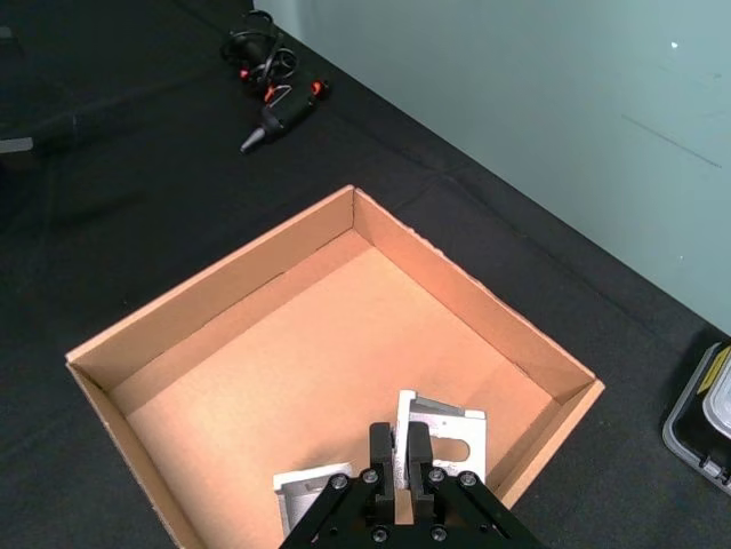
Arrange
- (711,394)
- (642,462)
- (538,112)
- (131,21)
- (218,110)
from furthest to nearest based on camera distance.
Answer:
(538,112) > (131,21) > (218,110) > (642,462) > (711,394)

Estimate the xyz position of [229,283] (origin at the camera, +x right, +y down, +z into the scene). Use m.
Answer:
(-0.084, 0.005, 0.281)

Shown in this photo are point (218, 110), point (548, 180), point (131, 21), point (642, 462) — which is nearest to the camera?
point (642, 462)

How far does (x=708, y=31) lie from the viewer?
442 mm

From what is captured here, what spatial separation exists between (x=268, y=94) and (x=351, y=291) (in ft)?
0.721

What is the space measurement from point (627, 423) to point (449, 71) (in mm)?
615

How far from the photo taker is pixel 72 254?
316 millimetres

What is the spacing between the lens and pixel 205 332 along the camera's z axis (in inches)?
11.21

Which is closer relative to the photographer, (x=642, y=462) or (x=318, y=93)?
(x=642, y=462)

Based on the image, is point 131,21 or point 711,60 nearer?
point 711,60

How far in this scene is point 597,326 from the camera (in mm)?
306

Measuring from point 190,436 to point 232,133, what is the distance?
10.62 inches

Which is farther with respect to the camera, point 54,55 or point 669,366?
point 54,55

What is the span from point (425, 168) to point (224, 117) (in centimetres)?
19.4

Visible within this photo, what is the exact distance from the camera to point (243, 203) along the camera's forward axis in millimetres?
356

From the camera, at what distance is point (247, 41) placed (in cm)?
42.1

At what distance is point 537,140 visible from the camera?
25.83 inches

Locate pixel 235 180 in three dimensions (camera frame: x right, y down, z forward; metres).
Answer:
(-0.106, -0.079, 0.371)

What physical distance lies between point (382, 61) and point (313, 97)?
0.475 meters

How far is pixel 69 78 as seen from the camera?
17.40 inches

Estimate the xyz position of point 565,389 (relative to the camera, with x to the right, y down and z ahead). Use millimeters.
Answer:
(118, 67, 262)

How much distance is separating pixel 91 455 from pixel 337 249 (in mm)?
194

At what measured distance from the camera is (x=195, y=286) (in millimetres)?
262
